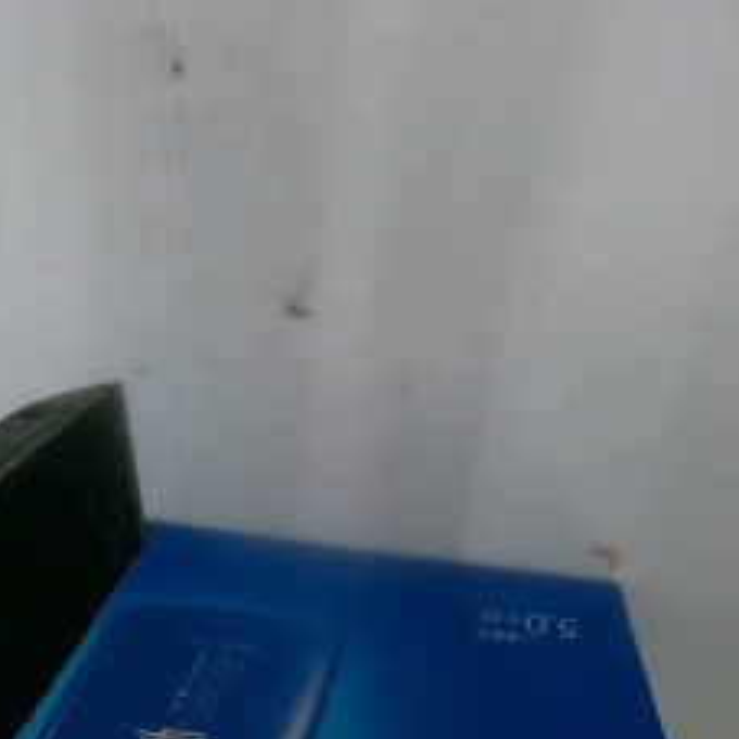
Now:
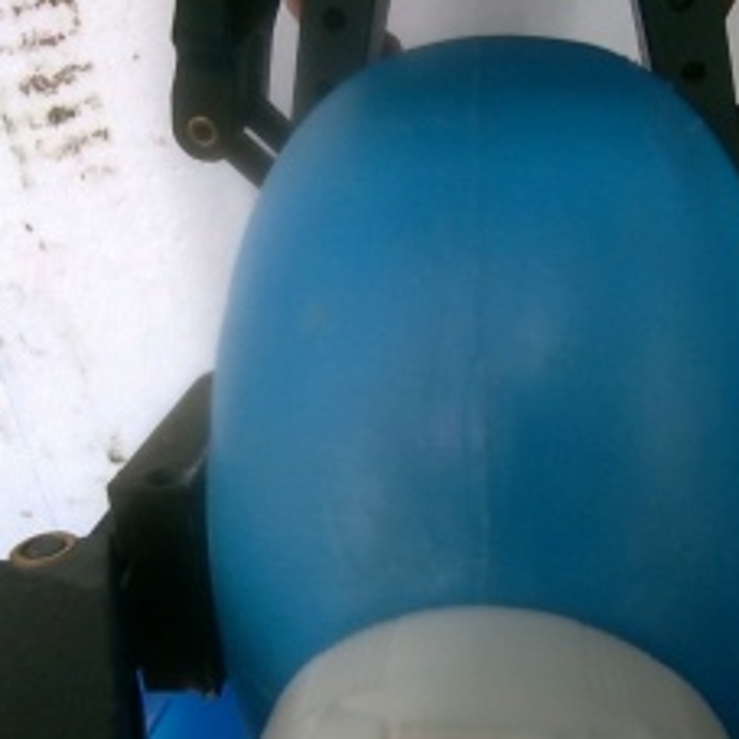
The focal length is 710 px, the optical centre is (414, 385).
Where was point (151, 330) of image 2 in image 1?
[408, 138]
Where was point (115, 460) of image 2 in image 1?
[295, 316]
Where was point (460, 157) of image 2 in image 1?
out of view
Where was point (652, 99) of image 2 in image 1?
moved
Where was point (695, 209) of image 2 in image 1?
out of view
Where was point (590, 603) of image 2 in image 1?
out of view
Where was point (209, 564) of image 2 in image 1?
moved
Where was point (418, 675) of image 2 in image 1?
out of view
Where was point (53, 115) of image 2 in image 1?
out of view
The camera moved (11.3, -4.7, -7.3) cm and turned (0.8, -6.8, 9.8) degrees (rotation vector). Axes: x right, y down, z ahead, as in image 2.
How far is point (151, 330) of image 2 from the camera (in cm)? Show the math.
Match in image 1: (408, 138)
Lens distortion: small
Without the rotation = (408, 138) rotated by (-0.8, 6.8, -9.8) degrees = (451, 146)
Parallax in x = 451 − 151 = 300 px
Pixels from centre = 451 − 414 = 37 px
Depth = (focal length × move right − pixels from centre × move ahead) / parallax = (710 × 11.3 − 37 × (-7.3)) / 300 = (8023 − (-270.1)) / 300 = 8293.1 / 300 = 27.6 cm
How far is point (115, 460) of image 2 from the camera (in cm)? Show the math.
Match in image 1: (295, 316)
Lens distortion: small
Without the rotation = (295, 316) rotated by (-0.8, 6.8, -9.8) degrees = (371, 341)
Parallax in x = 371 − 115 = 256 px
Pixels from centre = 371 − 414 = -43 px
Depth = (focal length × move right − pixels from centre × move ahead) / parallax = (710 × 11.3 − (-43) × (-7.3)) / 256 = (8023 − 313.9) / 256 = 7709.1 / 256 = 30.1 cm
